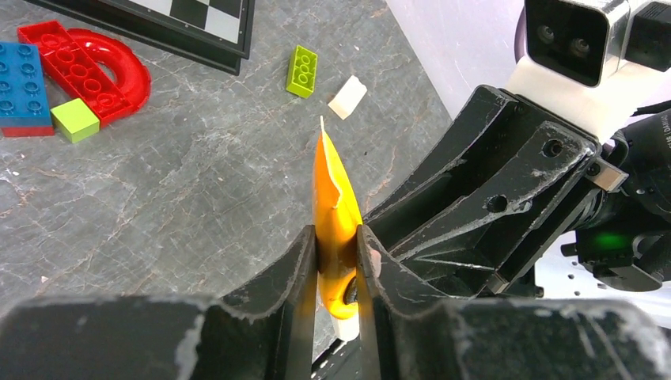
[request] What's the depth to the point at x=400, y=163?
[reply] 54.5 centimeters.
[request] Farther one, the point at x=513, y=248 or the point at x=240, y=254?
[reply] The point at x=240, y=254.
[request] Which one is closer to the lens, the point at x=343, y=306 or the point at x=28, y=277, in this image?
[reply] The point at x=343, y=306.
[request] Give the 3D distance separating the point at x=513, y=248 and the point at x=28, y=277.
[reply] 34.5 centimeters.
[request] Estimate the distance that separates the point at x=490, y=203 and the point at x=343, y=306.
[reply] 8.2 centimeters.
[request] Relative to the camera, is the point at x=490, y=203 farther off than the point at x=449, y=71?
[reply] Nope.
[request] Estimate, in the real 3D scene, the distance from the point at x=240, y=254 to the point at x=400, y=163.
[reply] 29.4 centimeters.
